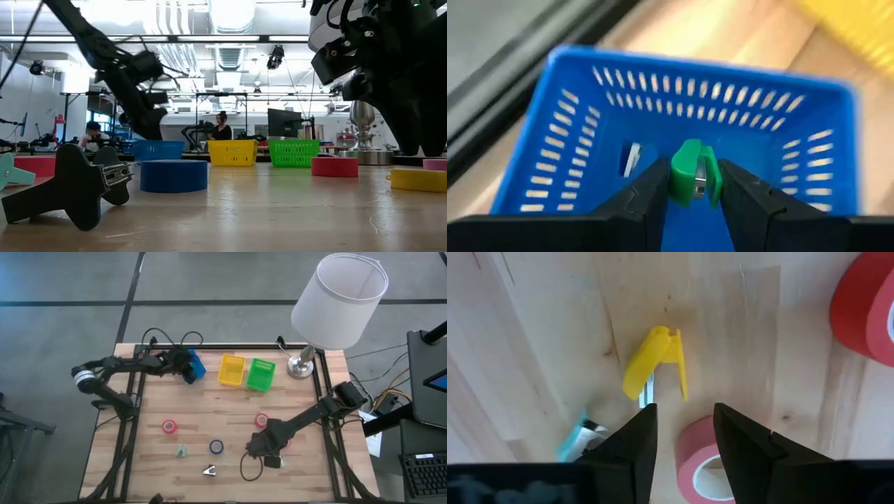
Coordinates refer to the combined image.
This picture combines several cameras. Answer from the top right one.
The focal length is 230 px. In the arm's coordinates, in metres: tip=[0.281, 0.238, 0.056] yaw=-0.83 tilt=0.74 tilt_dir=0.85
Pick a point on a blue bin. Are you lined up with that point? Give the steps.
Blue bin: at (587, 98)
Spot straight below the gripper: (694, 185)
Gap right in the image ~ -0.073 m
Gap up in the image ~ 0.057 m
Image right, in the arm's axes = (cos(yaw), sin(yaw)) = (cos(-0.83), sin(-0.83)) = (0.675, -0.738)
Image up, in the arm's axes = (-sin(yaw), cos(yaw)) = (0.738, 0.675)
Move = gap right * image right + gap up * image up = -0.073 * (0.675, -0.738) + 0.057 * (0.738, 0.675) = (-0.007, 0.092) m
Goal = tip + move = (0.281, 0.238) + (-0.007, 0.092) = (0.274, 0.330) m
Length of the move = sqrt((-0.007)**2 + 0.092**2) = 0.092 m
Lined up (within 0.02 m)? 0.092 >= 0.02, so no
